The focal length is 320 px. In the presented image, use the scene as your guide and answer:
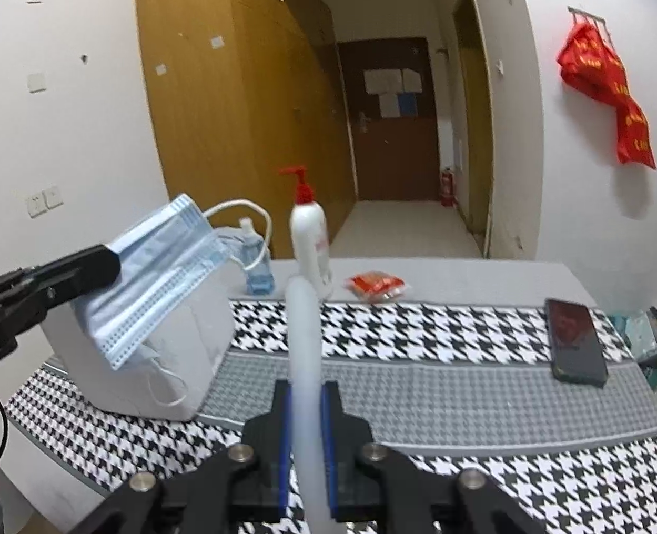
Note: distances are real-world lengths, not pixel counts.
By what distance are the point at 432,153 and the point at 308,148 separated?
1.994 metres

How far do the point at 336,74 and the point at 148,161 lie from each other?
2.526 metres

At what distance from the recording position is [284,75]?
1779mm

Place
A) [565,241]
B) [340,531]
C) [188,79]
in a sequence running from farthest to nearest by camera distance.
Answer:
[188,79]
[565,241]
[340,531]

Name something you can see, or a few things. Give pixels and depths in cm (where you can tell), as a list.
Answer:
- black phone (573, 341): 31.0 cm
- masks (152, 285): 14.9 cm
- thin white foam sheet (304, 348): 11.8 cm
- houndstooth table cloth (552, 495): 16.5 cm
- small blue spray bottle (257, 264)
- box (194, 348): 29.8 cm

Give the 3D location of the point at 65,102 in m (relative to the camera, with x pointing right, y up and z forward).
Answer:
(-1.101, 0.774, 0.908)

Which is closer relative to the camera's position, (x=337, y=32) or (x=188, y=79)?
(x=188, y=79)

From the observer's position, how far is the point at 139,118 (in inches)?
53.84

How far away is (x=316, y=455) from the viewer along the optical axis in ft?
0.333

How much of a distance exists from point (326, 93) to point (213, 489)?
125.84 inches

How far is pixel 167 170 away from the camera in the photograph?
1.581 m

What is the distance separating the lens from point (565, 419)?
0.755ft

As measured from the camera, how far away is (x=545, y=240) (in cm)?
117.6

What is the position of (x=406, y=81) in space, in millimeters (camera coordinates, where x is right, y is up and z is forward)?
(934, 2200, 3263)

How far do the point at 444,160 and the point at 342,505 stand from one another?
157.94 inches

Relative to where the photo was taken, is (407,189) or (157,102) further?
(407,189)

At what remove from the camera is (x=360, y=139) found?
3714 mm

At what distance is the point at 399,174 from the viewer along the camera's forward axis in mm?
3783
